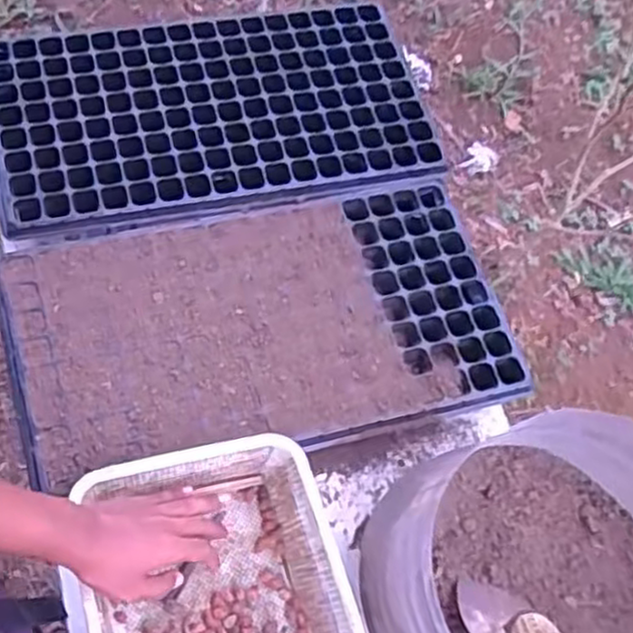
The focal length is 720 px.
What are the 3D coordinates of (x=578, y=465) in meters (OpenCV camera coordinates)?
(0.223, 0.134, 0.683)

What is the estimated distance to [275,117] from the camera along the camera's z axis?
887 mm

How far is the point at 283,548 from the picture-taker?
27.30 inches

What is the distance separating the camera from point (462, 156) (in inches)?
79.86

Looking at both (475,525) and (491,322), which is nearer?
(475,525)

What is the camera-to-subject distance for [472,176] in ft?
6.468

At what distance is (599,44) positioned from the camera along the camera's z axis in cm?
224.4

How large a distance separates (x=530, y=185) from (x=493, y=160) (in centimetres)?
11.9

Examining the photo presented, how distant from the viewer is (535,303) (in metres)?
1.729

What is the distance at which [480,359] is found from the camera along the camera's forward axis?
81.3cm

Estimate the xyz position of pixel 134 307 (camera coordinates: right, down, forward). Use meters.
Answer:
(-0.190, -0.008, 0.724)

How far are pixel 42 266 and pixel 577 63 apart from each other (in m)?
1.873

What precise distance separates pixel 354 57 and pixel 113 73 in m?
0.305

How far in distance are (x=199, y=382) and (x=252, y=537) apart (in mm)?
161

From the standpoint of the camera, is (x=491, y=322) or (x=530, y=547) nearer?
(x=530, y=547)

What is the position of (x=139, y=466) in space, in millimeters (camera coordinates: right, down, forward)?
(-159, 135, 617)

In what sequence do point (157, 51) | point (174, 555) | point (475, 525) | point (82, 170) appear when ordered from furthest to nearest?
point (157, 51) → point (82, 170) → point (475, 525) → point (174, 555)

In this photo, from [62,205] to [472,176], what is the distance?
1392mm

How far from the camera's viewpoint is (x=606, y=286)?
1918 millimetres

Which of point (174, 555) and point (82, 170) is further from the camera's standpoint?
point (82, 170)

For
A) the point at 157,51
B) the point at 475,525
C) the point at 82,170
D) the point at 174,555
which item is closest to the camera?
the point at 174,555

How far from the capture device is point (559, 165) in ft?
6.819

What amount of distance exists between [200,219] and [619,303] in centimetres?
139.3
